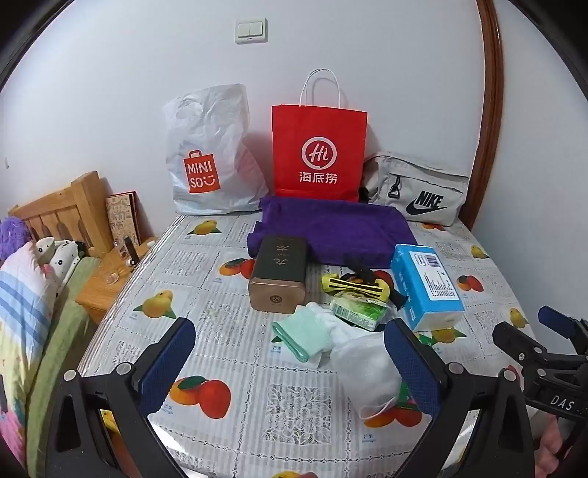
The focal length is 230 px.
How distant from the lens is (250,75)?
1.556 ft

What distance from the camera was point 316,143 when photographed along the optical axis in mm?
490

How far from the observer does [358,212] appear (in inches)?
22.19

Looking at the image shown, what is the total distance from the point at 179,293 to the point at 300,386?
251 mm

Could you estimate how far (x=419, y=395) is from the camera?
0.064m

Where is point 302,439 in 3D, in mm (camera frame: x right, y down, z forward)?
(14, 209, 193)

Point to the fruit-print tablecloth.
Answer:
(228,353)

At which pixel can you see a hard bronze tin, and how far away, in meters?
(279,272), 0.321 meters

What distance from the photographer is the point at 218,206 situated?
1.743ft

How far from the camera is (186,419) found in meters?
0.200

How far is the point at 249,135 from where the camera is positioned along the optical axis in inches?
23.12

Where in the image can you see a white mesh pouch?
(362, 364)

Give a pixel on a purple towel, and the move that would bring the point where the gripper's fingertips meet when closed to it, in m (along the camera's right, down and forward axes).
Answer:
(330, 228), offset (0.094, -0.097, 0.388)

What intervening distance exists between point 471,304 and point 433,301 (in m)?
0.165

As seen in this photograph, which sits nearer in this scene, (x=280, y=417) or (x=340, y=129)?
(x=280, y=417)

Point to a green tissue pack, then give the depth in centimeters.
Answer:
(358, 311), 28.7 centimeters

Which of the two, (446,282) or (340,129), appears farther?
(340,129)

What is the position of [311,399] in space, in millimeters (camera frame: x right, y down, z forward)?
(25, 176, 235)

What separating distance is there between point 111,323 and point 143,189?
23.04 inches

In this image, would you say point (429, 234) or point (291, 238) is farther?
point (429, 234)

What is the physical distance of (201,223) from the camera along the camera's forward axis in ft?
1.748

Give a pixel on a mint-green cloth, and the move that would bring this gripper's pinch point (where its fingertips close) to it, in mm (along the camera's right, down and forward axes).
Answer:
(296,336), offset (7, 65, 134)

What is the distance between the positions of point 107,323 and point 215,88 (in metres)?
0.496
